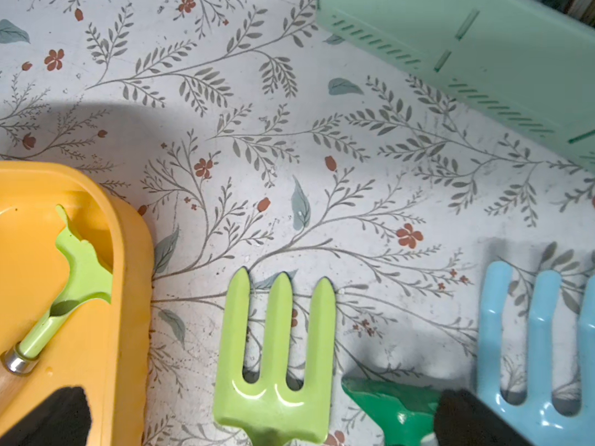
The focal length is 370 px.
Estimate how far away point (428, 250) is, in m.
0.231
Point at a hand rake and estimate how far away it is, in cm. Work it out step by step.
Pixel: (280, 413)
Edges: (214, 399), (329, 408)
Apparent size = sqrt((329 - 214)^2 + (408 - 399)^2) = 115 px
Actual size: about 7.1 cm
Depth = focal length * actual size / apparent size = 370 * 7.1 / 115 = 22.8 cm
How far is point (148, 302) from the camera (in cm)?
23.8
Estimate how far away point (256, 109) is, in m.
0.258
